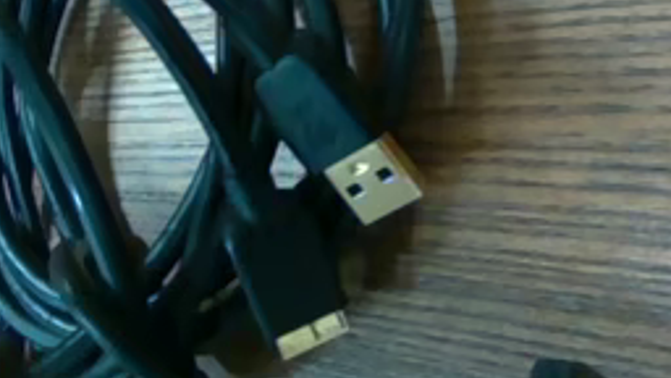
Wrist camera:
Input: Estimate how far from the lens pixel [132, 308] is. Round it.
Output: 6 inches
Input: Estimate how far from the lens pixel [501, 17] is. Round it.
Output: 5 inches
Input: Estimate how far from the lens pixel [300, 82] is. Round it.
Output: 5 inches
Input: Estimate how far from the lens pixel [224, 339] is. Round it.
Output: 7 inches
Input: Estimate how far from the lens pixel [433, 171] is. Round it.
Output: 6 inches
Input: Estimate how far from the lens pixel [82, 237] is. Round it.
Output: 6 inches
